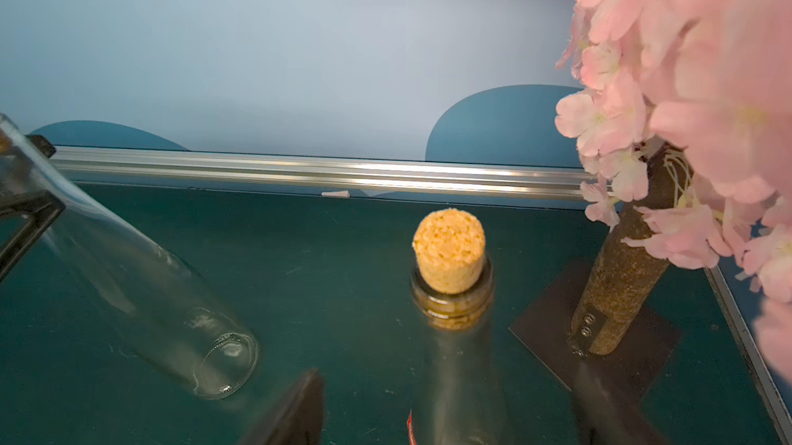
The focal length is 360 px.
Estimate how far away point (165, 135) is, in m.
0.616
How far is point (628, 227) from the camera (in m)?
0.254
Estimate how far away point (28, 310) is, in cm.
49.1
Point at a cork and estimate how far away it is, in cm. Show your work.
Location: (449, 241)
Edge pixels: (415, 252), (484, 250)
Size in pixels = sqrt((484 - 415)**2 + (252 - 250)**2) = 69 px
Real size ~ 2.0 cm
Depth = focal length * real size / size in pixels = 360 * 2.0 / 69 = 10.4 cm
